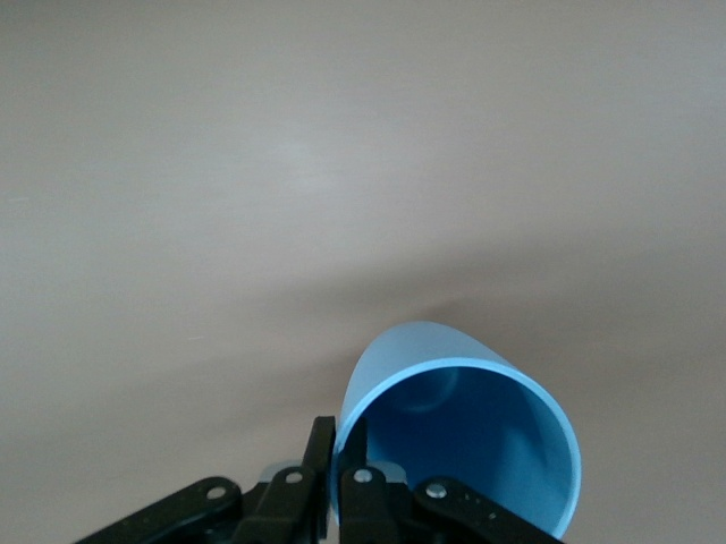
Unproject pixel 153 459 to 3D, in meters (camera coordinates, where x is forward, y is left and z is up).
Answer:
(0.377, 0.184, -0.158)

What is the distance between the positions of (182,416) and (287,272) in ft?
0.51

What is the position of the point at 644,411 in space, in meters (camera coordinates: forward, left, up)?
(0.378, -0.241, -0.117)

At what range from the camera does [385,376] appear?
0.452ft

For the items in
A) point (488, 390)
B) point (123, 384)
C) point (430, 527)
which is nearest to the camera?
point (430, 527)

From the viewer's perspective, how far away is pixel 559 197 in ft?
1.14

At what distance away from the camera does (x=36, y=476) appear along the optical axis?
377 mm

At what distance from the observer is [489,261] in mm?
355

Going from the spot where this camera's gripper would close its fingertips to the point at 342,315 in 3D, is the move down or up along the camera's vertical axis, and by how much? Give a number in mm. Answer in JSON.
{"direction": "up", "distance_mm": 31}

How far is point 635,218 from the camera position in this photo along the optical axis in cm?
34.9

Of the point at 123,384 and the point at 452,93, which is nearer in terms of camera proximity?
the point at 452,93

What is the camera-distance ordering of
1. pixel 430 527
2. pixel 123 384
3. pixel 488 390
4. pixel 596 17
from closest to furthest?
pixel 430 527 < pixel 488 390 < pixel 596 17 < pixel 123 384

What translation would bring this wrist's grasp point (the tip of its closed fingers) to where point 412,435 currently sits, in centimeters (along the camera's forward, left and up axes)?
(7.7, -3.6, -2.5)

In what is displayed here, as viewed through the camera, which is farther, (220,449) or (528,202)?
(220,449)

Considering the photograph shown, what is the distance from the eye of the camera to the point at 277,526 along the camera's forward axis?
0.09 meters

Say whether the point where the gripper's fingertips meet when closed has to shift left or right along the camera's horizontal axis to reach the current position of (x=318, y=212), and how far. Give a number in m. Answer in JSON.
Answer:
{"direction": "left", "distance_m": 0.028}

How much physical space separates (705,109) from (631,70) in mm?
66

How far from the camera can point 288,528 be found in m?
0.09

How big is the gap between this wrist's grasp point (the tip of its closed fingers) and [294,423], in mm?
225

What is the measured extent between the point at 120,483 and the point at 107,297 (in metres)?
0.17

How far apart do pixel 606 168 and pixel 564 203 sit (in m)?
0.04

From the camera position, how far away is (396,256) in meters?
0.35

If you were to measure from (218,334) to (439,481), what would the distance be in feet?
0.94

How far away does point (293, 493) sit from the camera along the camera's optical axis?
110mm

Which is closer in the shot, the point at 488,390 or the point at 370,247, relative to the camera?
the point at 488,390

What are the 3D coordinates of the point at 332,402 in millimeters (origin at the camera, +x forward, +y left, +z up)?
(372, 28, -107)

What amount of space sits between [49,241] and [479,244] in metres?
0.34
